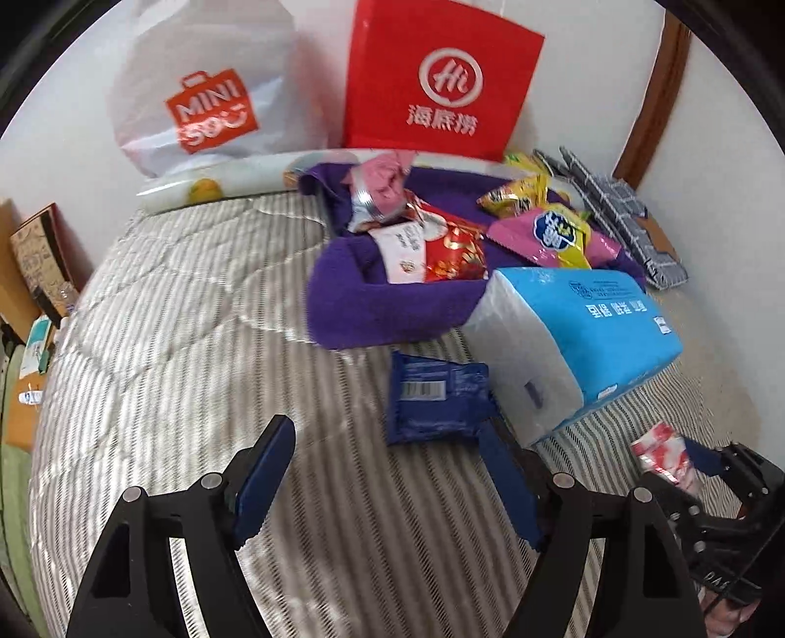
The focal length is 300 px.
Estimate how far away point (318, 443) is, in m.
0.14
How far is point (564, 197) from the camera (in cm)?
37.9
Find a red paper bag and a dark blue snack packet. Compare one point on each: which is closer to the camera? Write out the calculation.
Red paper bag: at (467, 87), depth: about 27.4 cm
Dark blue snack packet: at (437, 399), depth: about 14.5 cm
Comparison: 14.5 < 27.4
Closer to the camera: dark blue snack packet
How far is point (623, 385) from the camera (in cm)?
11.8
